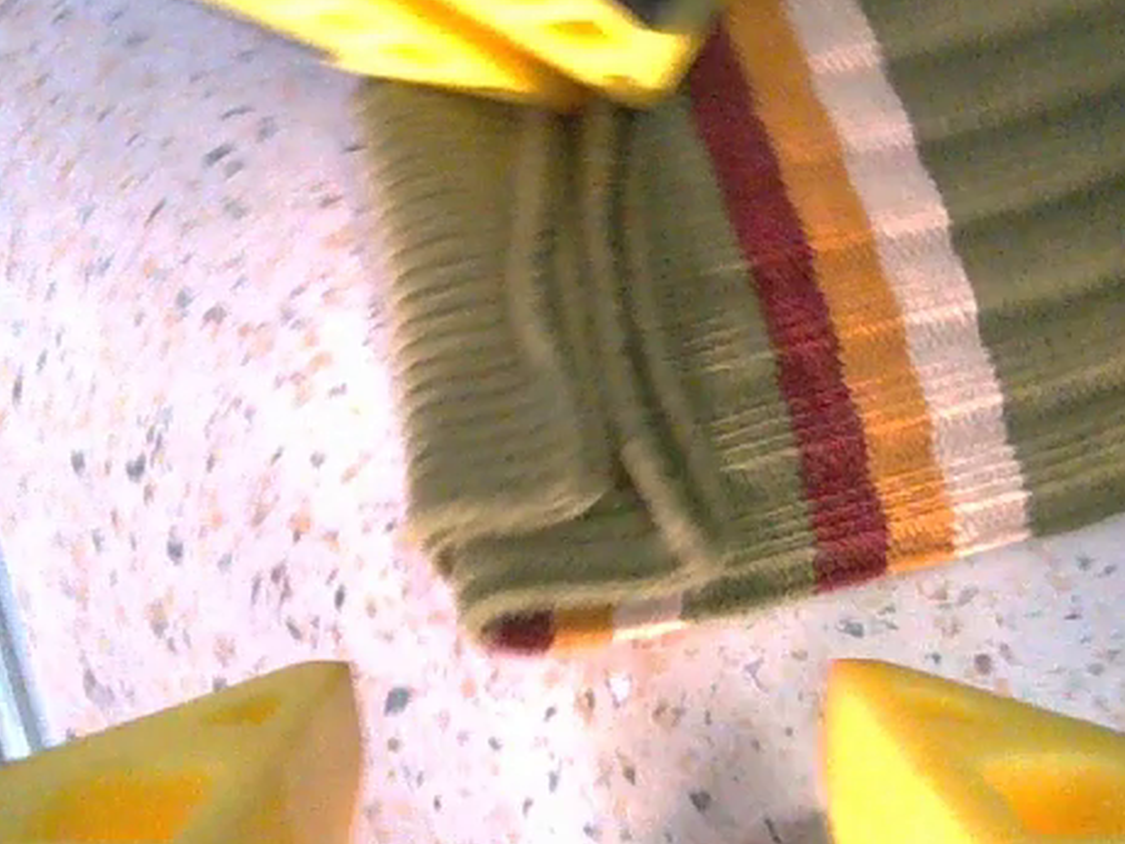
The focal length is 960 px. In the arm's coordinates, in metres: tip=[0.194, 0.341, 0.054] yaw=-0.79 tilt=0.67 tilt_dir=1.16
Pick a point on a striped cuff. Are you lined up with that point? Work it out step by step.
Striped cuff: pixel (843, 347)
Spot straight below the gripper: (684, 641)
Offset right in the picture ≈ 0.025 m
Offset up in the picture ≈ 0.040 m
Picture right, in the arm's axes = (cos(yaw), sin(yaw)) = (cos(-0.79), sin(-0.79)) = (0.704, -0.710)
Picture up, in the arm's axes = (-sin(yaw), cos(yaw)) = (0.710, 0.704)
Move = offset right × picture right + offset up × picture up = 0.025 × (0.704, -0.710) + 0.040 × (0.710, 0.704) = (0.046, 0.010) m
Goal = tip + move = (0.194, 0.341) + (0.046, 0.010) = (0.240, 0.351) m
Length of the move = √(0.046² + 0.010²) = 0.047 m
Lined up (within 0.02 m)? 0.047 ≥ 0.02, so no
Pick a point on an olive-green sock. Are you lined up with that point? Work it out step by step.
Olive-green sock: pixel (1062, 176)
Spot straight below the gripper: (684, 641)
Offset right in the picture ≈ 0.054 m
Offset up in the picture ≈ 0.062 m
Picture right, in the arm's axes = (cos(yaw), sin(yaw)) = (cos(-0.79), sin(-0.79)) = (0.704, -0.710)
Picture up, in the arm's axes = (-sin(yaw), cos(yaw)) = (0.710, 0.704)
Move = offset right × picture right + offset up × picture up = 0.054 × (0.704, -0.710) + 0.062 × (0.710, 0.704) = (0.082, 0.005) m
Goal = tip + move = (0.194, 0.341) + (0.082, 0.005) = (0.276, 0.346) m
Length of the move = √(0.082² + 0.005²) = 0.082 m
Lined up (within 0.02 m)? 0.082 ≥ 0.02, so no
